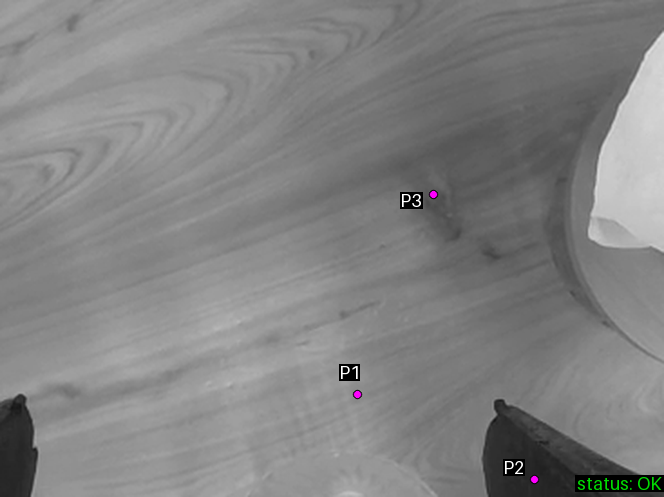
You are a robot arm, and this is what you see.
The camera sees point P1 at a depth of 386 mm.
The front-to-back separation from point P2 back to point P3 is 267 mm.
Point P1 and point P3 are 105 mm apart.
